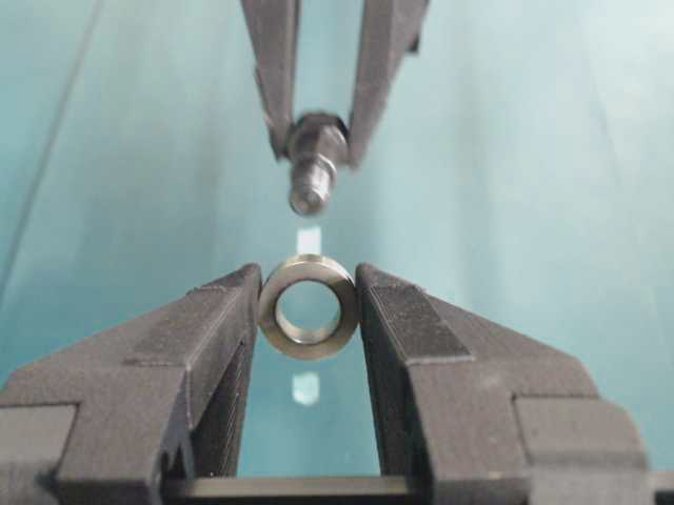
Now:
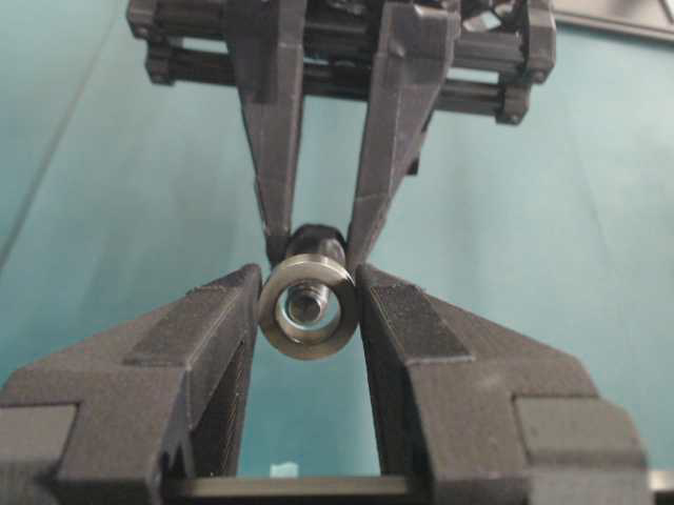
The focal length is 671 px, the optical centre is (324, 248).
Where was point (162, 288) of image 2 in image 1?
[188, 215]
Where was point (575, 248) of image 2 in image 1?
[586, 161]
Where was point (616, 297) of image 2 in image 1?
[626, 205]
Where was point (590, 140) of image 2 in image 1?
[601, 55]
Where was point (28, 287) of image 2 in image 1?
[64, 220]
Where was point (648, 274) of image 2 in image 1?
[658, 182]
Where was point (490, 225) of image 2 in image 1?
[501, 143]
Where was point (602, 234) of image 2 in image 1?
[613, 146]
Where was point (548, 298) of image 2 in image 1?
[559, 209]
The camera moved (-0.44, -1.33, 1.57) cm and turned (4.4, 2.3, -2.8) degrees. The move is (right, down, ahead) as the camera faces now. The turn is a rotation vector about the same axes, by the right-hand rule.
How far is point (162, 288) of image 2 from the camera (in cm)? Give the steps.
Same point in image 1: (188, 215)
Lens distortion: small
Without the rotation = (188, 215) rotated by (-4.4, -2.3, 2.8) degrees = (160, 259)
Parallax in y = 259 - 288 = -29 px
Pixels from centre = 259 - 248 = 11 px
Depth = (focal length · move down - pixels from centre · move ahead) / parallax = (671 · (-1.33) - 11 · 1.57) / (-29) = (-892.43 - 17.27) / (-29) = -909.7 / (-29) = 31.4 cm
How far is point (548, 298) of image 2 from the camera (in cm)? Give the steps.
Same point in image 1: (559, 209)
Lens distortion: small
Without the rotation = (559, 209) rotated by (-4.4, -2.3, 2.8) degrees = (529, 271)
Parallax in y = 271 - 298 = -27 px
Pixels from centre = 271 - 248 = 23 px
Depth = (focal length · move down - pixels from centre · move ahead) / parallax = (671 · (-1.33) - 23 · 1.57) / (-27) = (-892.43 - 36.11) / (-27) = -928.54 / (-27) = 34.4 cm
